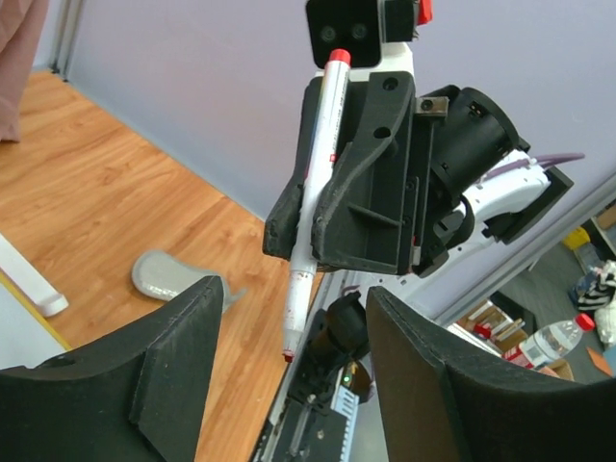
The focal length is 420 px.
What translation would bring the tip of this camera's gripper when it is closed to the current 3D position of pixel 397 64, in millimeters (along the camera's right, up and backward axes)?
(57, 115, -89)

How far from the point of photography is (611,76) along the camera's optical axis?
2.186 ft

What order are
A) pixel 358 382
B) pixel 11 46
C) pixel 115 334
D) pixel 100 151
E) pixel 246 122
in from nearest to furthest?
pixel 115 334
pixel 11 46
pixel 358 382
pixel 100 151
pixel 246 122

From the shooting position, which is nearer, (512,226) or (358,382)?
(512,226)

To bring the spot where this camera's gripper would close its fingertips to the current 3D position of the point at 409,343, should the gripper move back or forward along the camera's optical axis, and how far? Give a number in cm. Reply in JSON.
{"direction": "back", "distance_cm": 6.0}

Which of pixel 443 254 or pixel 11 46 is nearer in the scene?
pixel 443 254

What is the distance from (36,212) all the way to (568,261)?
5.613 m

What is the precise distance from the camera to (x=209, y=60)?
2.684 ft

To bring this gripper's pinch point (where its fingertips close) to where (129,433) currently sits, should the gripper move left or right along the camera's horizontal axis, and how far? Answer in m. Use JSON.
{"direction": "left", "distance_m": 0.024}

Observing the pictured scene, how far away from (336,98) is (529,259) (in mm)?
778

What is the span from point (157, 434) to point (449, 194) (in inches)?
10.17

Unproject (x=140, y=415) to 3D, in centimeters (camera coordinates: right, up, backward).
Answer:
(-2.9, -3.2, -7.1)

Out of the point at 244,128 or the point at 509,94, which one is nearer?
the point at 509,94

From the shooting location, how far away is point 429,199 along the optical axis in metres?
0.308

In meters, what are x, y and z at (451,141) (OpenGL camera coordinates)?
(0.096, 0.059, -0.281)

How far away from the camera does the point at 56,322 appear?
49.4cm

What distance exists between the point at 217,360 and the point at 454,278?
549 millimetres

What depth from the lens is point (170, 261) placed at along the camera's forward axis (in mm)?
639

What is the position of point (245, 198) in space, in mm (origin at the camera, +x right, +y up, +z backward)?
(-143, 74, -952)

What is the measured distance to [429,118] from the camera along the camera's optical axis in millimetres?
223

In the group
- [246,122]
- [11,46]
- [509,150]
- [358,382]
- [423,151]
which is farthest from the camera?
[246,122]

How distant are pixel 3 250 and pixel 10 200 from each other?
0.115 meters

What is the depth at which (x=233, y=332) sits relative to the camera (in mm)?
633

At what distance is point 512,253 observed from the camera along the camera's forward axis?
838 mm

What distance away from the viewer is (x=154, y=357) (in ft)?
0.254

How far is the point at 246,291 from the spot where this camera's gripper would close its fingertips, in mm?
573

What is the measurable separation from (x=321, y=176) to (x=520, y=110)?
2.245 feet
